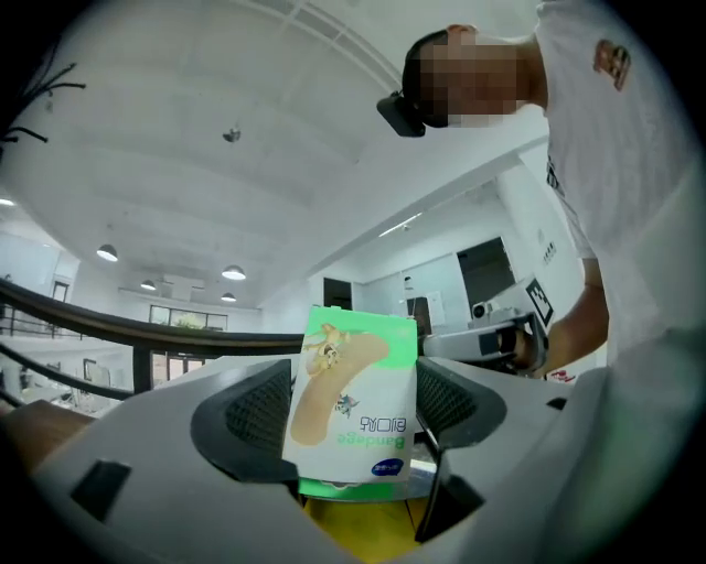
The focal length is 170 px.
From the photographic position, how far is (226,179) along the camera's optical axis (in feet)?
8.133

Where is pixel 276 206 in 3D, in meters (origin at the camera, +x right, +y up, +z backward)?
(-1.797, 1.737, -3.489)

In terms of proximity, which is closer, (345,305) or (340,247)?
(340,247)

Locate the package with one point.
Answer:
(354,396)

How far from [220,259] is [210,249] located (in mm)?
516

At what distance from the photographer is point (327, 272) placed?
4375 millimetres

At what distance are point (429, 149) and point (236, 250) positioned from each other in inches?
216.37

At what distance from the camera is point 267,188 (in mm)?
2967

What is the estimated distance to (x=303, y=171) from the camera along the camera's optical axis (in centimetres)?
274.3

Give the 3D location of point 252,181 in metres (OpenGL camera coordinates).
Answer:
(-2.005, 1.977, -2.704)

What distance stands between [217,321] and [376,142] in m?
8.304

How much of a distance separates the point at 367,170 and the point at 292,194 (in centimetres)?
182.2

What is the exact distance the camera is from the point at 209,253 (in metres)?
4.316

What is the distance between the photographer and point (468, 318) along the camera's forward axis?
9.224ft

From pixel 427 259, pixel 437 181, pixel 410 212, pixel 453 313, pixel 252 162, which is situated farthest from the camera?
pixel 427 259

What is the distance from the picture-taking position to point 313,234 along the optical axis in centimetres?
326.0

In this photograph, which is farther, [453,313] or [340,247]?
[453,313]

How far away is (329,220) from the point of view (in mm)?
2865
